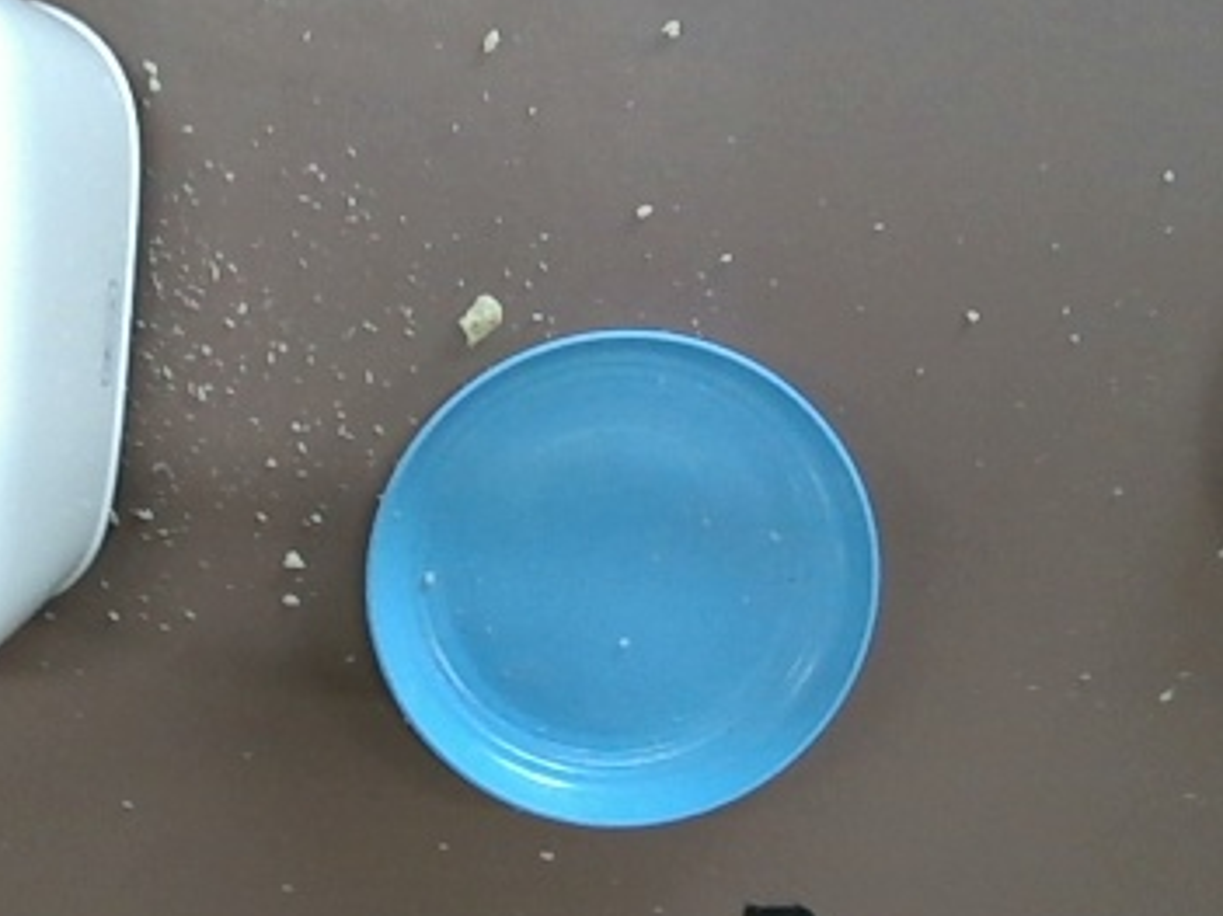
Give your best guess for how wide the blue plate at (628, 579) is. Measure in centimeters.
~19.8 cm
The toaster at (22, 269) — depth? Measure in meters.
~0.377 m
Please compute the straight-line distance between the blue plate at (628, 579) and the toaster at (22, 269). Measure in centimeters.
~27.2 cm
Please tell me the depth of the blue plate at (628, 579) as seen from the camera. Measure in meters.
~0.537 m
